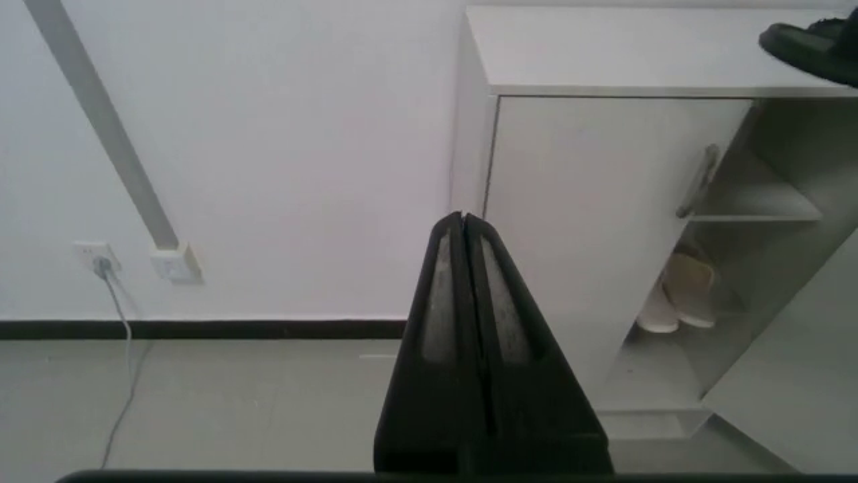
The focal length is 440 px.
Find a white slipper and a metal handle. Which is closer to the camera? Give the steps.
White slipper: pixel (689, 275), depth ≈ 89.5 cm
Metal handle: pixel (704, 176), depth ≈ 53.2 cm
Compare the depths: 53.2 < 89.5
Closer to the camera: metal handle
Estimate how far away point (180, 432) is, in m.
1.070
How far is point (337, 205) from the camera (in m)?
0.951
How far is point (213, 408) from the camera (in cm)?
111.2
